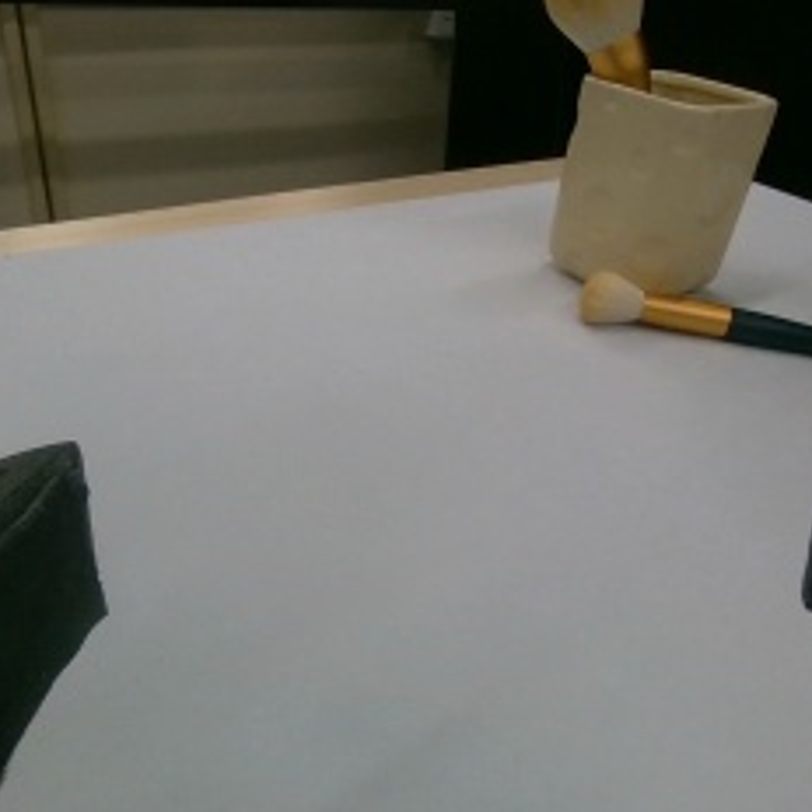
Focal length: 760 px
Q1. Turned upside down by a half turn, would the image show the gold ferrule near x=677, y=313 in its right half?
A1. No.

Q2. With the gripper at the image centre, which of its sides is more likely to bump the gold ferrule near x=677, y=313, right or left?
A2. Right.

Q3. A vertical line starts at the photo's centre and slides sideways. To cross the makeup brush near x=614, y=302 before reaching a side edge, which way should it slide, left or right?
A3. Right.

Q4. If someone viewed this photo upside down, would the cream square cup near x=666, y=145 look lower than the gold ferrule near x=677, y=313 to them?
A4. Yes.

